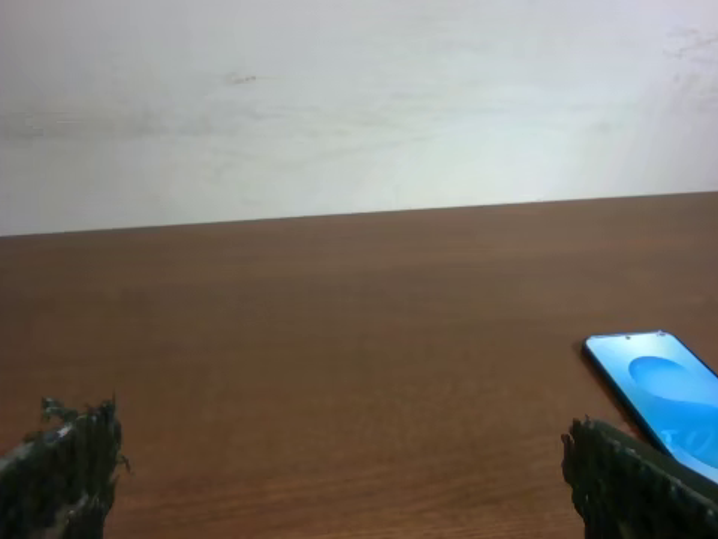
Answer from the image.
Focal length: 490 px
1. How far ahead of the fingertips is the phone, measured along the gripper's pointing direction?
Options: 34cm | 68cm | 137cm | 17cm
17cm
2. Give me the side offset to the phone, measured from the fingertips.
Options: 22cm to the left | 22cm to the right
22cm to the right
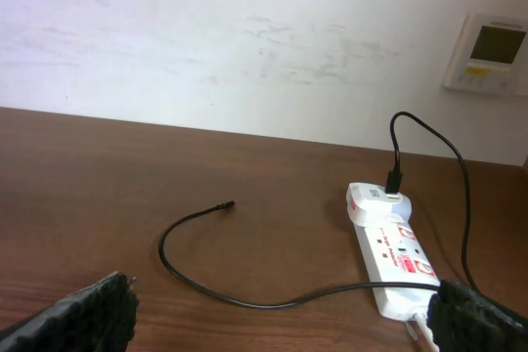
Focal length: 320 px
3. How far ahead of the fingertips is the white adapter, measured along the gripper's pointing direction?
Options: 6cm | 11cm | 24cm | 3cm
24cm
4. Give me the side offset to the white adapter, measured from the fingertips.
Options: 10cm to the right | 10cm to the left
10cm to the right
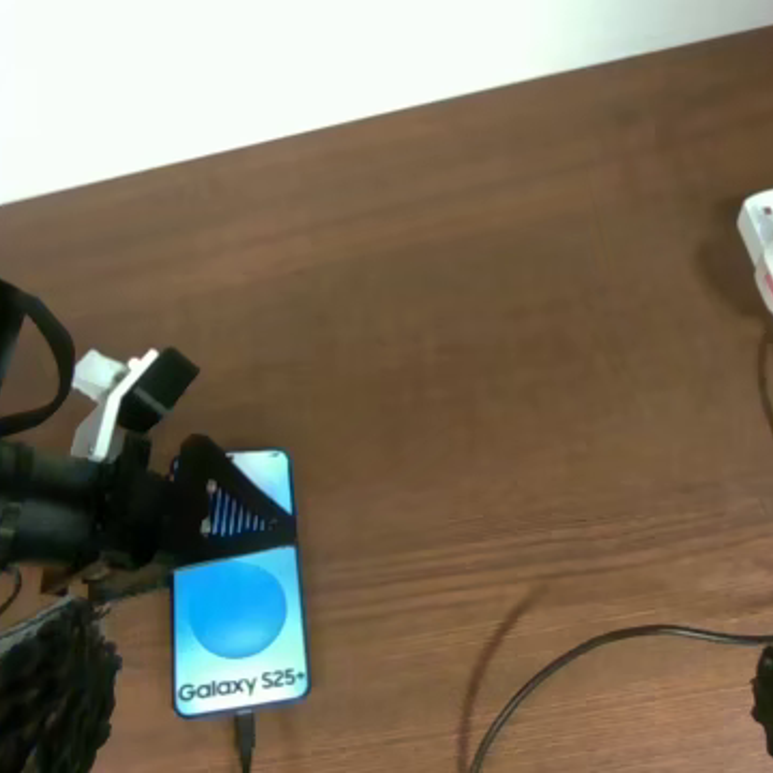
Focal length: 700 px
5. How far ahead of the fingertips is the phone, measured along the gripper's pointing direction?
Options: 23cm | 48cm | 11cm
23cm
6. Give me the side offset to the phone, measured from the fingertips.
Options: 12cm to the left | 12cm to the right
12cm to the left
